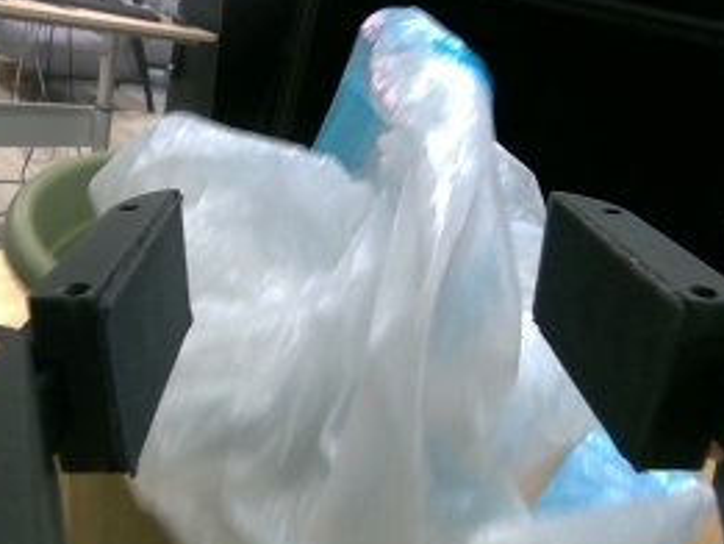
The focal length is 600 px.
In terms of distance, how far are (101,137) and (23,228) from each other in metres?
2.066

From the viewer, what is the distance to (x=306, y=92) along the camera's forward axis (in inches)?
66.22

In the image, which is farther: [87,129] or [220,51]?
[87,129]

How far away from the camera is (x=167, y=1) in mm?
1873

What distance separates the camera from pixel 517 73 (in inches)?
52.80

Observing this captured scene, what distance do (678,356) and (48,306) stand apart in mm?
83

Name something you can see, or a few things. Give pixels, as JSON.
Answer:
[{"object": "bag", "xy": [367, 337]}]

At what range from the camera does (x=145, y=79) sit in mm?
3642

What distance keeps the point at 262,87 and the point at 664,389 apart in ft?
6.092

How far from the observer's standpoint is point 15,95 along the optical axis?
3190 millimetres

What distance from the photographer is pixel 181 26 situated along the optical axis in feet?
5.814

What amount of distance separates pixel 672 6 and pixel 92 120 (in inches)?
68.33

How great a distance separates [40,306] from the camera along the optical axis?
0.073 meters

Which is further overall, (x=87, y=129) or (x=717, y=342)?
(x=87, y=129)

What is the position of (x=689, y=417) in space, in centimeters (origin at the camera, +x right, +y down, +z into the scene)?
(4.6, 2.1, 8.8)

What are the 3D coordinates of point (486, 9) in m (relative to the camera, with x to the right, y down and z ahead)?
(0.281, -0.595, 1.354)

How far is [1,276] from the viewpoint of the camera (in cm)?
51.6

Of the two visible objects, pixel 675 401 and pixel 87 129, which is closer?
pixel 675 401
